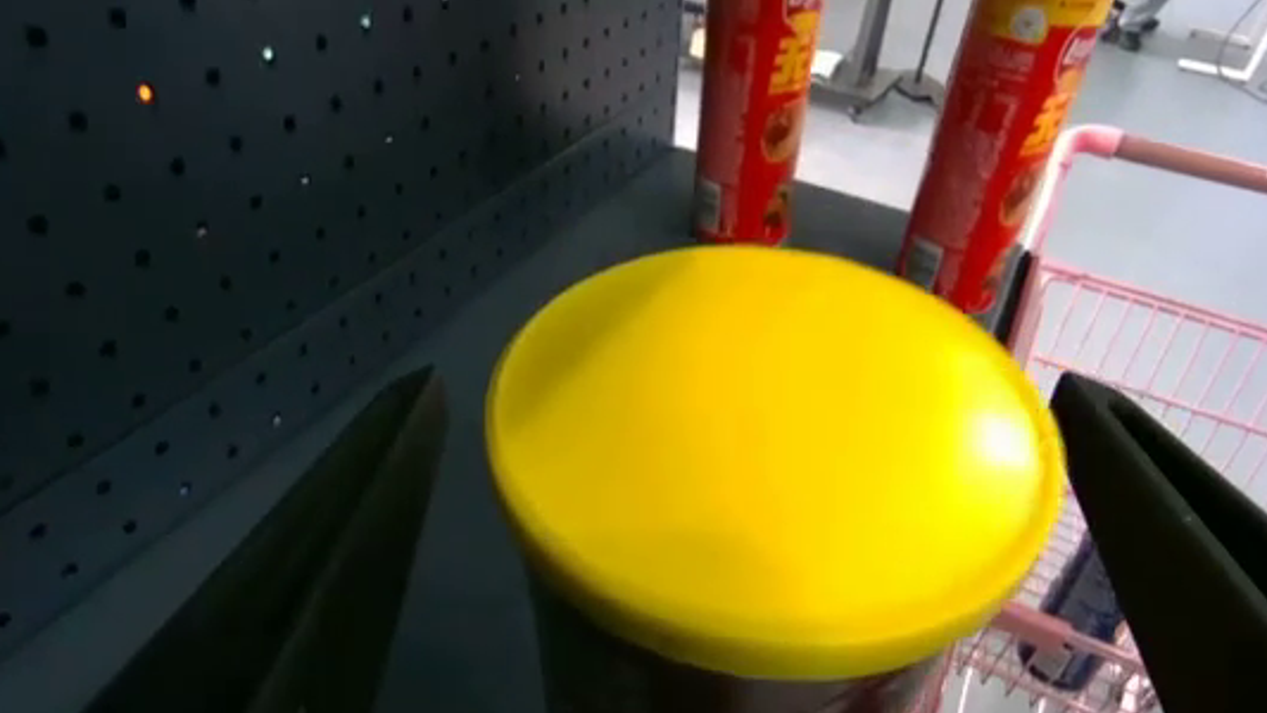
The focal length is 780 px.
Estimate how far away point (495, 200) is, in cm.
47.5
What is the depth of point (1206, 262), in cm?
267.6
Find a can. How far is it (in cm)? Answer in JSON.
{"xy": [735, 179], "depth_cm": 46.9}
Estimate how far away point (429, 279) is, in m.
0.44
